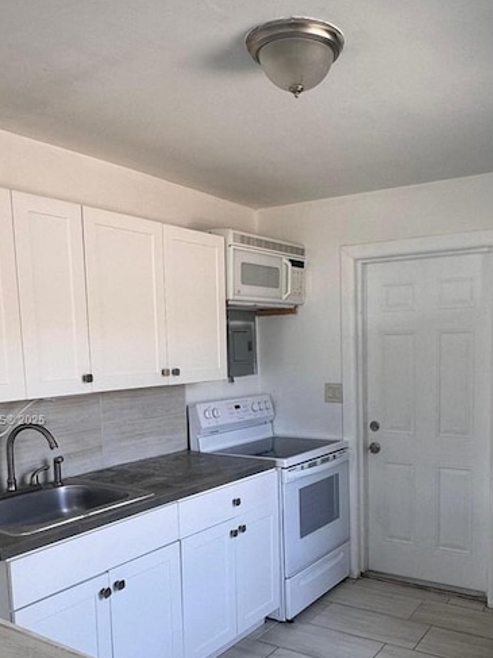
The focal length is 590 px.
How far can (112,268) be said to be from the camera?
2.66 meters

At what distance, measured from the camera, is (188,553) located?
8.03 ft

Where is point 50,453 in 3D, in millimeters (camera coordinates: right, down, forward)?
(-859, 560, 2648)

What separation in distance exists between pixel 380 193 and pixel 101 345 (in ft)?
6.15

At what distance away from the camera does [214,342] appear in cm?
315

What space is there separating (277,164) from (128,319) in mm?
1030

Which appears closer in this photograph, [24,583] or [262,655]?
[24,583]

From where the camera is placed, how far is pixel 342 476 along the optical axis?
11.4 feet

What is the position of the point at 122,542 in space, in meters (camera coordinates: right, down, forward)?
(-0.46, 0.80, 2.16)

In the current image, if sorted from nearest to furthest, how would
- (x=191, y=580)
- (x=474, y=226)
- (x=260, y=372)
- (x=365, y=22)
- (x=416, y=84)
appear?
(x=365, y=22)
(x=416, y=84)
(x=191, y=580)
(x=474, y=226)
(x=260, y=372)

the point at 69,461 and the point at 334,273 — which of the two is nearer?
the point at 69,461

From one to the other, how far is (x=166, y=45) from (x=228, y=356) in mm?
2050

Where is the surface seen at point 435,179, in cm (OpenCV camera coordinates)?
(103, -79, 328)

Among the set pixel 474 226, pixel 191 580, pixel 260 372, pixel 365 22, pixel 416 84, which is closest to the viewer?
pixel 365 22

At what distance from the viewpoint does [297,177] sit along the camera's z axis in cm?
322

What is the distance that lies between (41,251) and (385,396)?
2.11 metres

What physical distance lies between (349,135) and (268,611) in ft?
7.50

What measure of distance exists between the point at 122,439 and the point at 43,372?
758mm

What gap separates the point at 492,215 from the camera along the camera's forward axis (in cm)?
314

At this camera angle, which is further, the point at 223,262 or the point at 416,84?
the point at 223,262

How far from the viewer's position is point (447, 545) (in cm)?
328

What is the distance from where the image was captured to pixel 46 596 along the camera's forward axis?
190 centimetres

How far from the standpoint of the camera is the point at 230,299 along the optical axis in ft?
10.7
